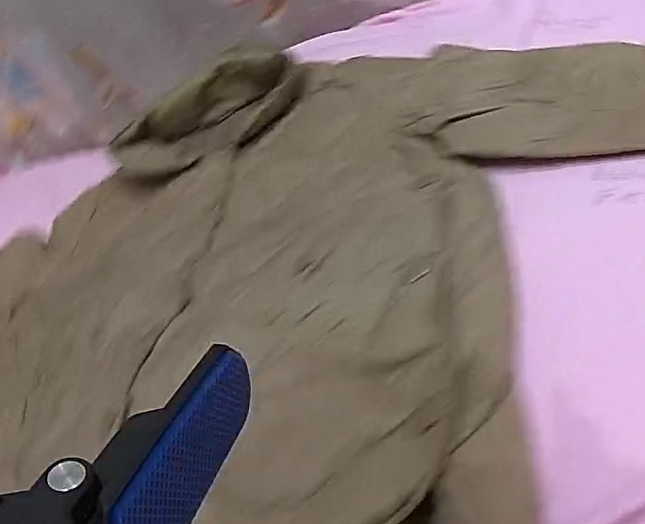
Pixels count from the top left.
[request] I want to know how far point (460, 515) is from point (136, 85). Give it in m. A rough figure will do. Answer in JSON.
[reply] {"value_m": 0.75}
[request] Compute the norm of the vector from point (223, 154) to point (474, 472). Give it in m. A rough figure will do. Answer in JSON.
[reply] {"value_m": 0.46}
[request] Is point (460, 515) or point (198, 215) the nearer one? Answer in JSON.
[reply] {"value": "point (460, 515)"}
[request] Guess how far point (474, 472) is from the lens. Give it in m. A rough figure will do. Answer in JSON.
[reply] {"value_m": 0.21}
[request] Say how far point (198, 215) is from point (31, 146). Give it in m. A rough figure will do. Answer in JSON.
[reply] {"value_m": 0.52}
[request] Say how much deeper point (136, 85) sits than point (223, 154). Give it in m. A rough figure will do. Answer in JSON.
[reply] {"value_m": 0.19}
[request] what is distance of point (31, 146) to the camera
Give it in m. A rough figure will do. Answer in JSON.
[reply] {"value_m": 0.87}
